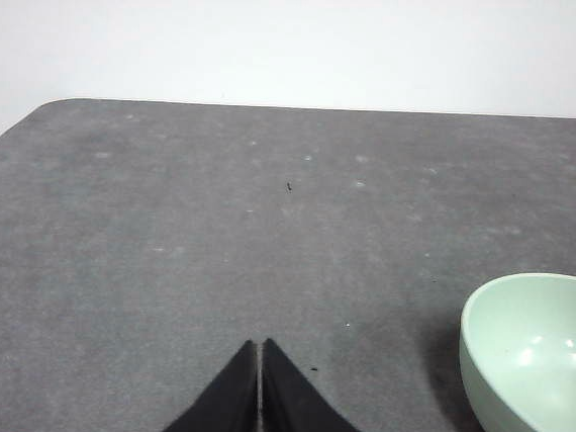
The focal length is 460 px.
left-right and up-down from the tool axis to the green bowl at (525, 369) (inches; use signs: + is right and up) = [6.2, -3.7]
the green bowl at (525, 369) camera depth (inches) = 10.8
